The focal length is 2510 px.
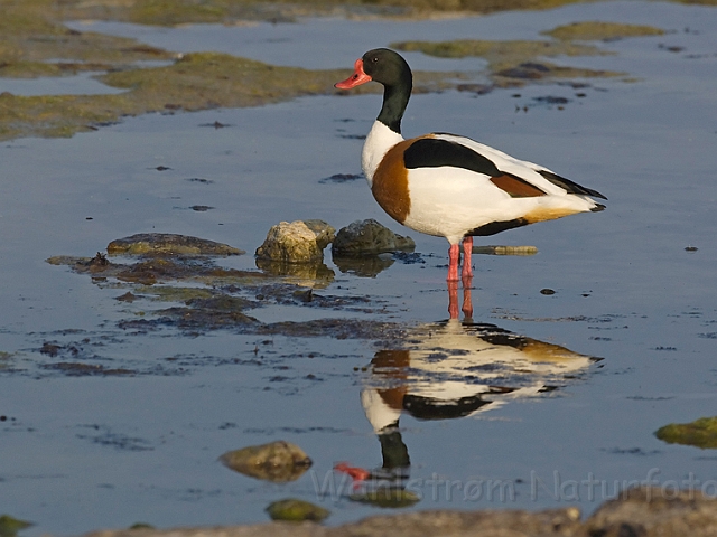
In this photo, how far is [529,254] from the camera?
1967 cm

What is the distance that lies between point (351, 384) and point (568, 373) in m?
1.34

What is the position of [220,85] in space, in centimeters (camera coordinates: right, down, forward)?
(-181, -240, 3286)

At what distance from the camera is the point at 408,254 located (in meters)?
19.8

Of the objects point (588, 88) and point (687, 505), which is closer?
point (687, 505)

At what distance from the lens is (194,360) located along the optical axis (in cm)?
1392

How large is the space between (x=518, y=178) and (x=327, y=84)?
17.2 m

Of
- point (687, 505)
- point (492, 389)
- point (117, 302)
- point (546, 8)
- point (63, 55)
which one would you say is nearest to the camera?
point (687, 505)

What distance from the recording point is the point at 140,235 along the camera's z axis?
1899cm

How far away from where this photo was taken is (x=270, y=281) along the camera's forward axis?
17.6 meters

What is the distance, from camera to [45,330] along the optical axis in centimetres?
1485

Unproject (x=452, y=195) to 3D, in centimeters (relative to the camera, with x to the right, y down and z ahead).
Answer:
(65, -51, 1738)

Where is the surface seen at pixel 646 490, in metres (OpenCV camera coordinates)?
(1.10, 0.85, 9.56)

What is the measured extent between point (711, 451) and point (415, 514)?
2.84m

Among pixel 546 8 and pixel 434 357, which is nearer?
pixel 434 357

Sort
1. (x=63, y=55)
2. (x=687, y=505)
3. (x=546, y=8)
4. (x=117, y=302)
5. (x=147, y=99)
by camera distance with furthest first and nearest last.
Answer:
(x=546, y=8), (x=63, y=55), (x=147, y=99), (x=117, y=302), (x=687, y=505)

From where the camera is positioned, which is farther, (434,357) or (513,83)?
(513,83)

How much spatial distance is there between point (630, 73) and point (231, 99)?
828 centimetres

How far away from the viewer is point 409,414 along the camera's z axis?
12.5 metres

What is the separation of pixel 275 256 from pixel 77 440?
286 inches

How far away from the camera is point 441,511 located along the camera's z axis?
30.8 ft

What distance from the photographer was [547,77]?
3699cm

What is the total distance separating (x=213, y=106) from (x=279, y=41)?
1100 centimetres
